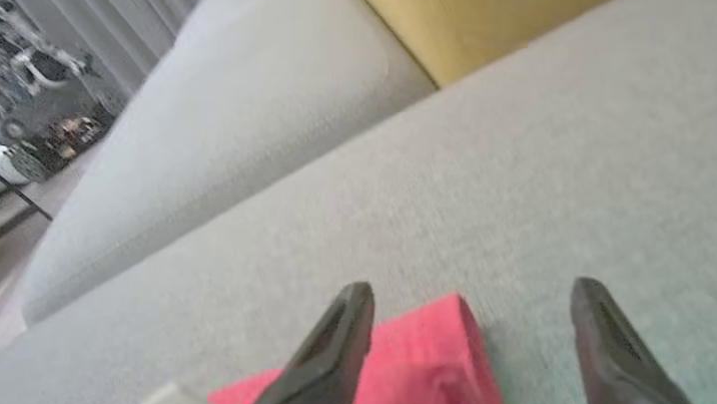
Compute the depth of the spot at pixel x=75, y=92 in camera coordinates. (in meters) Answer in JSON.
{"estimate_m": 3.20}
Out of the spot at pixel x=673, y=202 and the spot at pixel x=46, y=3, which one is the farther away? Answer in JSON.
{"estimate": "spot at pixel x=46, y=3"}
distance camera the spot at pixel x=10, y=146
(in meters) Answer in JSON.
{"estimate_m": 3.10}
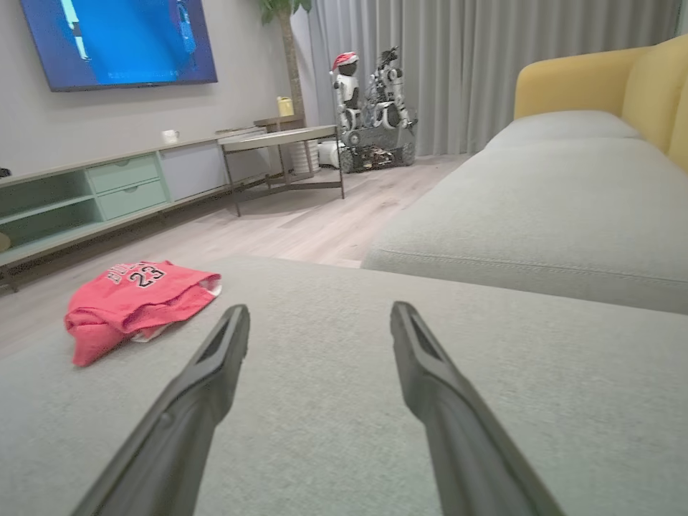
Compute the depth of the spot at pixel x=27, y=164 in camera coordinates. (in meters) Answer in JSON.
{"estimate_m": 1.74}
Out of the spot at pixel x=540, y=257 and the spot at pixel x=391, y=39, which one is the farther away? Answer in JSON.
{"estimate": "spot at pixel x=391, y=39"}
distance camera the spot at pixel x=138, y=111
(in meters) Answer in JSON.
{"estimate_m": 2.26}
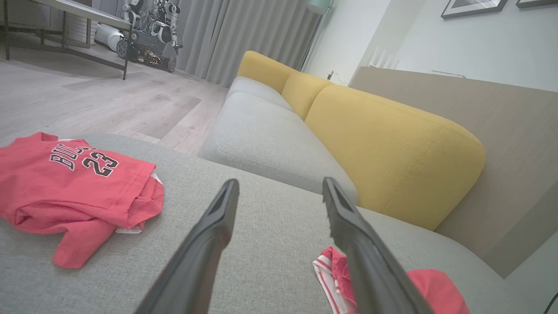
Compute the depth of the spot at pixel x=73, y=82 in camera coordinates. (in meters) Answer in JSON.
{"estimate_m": 1.37}
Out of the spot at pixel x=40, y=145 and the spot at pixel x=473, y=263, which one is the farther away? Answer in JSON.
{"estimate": "spot at pixel x=473, y=263"}
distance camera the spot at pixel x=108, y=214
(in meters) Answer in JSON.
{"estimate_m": 0.20}
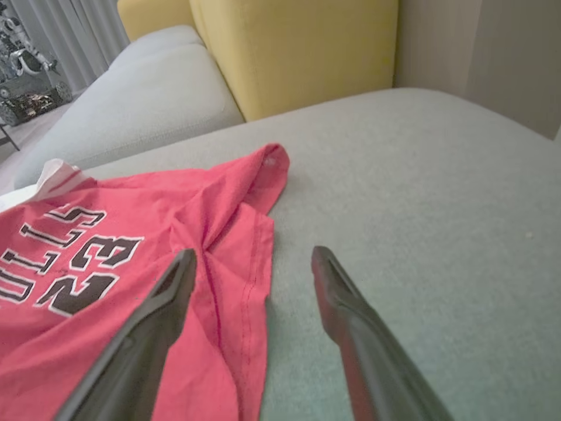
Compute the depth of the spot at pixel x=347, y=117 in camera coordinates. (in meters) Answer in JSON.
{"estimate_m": 0.41}
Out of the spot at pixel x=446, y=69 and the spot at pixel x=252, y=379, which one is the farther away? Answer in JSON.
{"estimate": "spot at pixel x=446, y=69"}
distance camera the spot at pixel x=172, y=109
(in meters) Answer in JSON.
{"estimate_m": 0.66}
